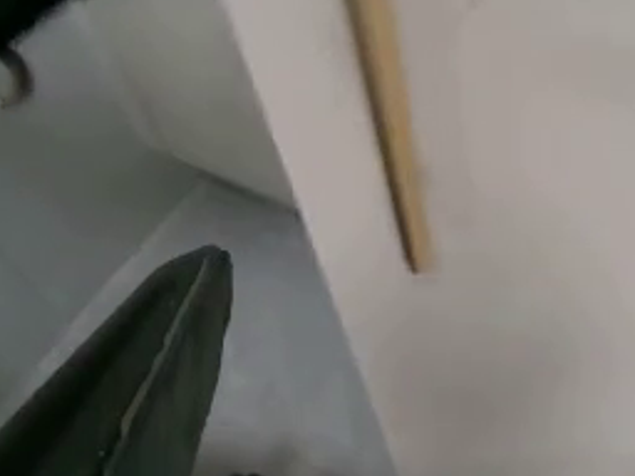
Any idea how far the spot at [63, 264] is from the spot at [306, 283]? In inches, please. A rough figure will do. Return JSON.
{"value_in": 11}
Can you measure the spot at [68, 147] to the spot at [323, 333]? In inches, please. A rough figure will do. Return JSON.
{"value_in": 13}
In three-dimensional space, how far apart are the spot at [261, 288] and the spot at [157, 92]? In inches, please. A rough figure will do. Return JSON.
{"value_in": 10}
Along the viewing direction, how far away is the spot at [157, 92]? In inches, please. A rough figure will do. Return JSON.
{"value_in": 38}
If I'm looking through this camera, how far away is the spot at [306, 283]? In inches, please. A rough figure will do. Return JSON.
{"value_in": 39}
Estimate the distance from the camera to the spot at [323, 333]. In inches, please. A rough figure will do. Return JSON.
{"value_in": 38}
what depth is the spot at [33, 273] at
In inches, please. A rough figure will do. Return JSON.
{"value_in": 38}
